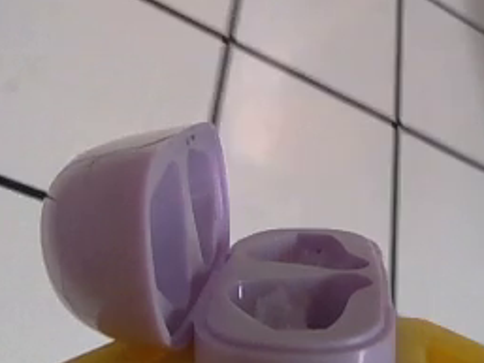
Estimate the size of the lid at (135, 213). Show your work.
Physical size ≈ 2.1 cm
Edges: (135, 138), (135, 341)
Size in the image = 341 − 138 = 203 px
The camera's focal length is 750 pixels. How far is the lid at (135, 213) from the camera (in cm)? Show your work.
Depth = focal length × physical size / size in the image = 750 × 2.1 / 203 = 7.8 cm
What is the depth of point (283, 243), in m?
0.091
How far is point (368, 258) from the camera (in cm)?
8.7
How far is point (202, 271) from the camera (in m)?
0.084
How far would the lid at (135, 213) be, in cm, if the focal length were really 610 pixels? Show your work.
Depth = focal length × physical size / size in the image = 610 × 2.1 / 203 = 6.3 cm
